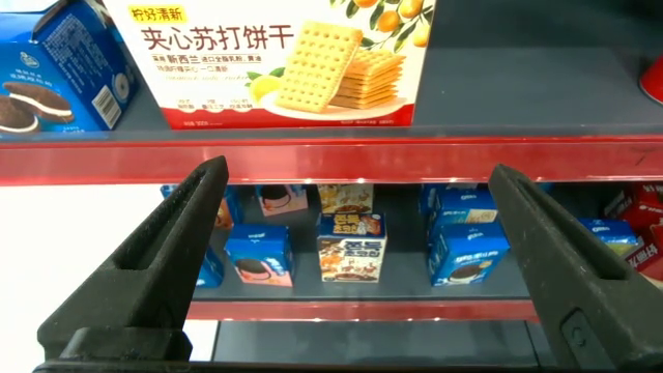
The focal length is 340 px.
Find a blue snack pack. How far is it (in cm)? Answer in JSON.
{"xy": [470, 245], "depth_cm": 53.4}
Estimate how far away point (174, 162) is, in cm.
29.5
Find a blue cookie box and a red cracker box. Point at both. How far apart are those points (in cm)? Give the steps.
Blue cookie box: pixel (63, 56), depth ≈ 24.4 cm
Red cracker box: pixel (254, 63), depth ≈ 23.9 cm
Gap in the image plane ≈ 14.0 cm
Depth gap = 24.4 − 23.9 = 0.5 cm
Total distance = √(gap in the image plane² + depth gap²) = √(14.0² + 0.5²) = 14.0 cm
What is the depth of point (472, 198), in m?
0.578
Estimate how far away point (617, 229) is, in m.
0.606
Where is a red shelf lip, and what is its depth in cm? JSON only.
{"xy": [410, 160], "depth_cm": 29.2}
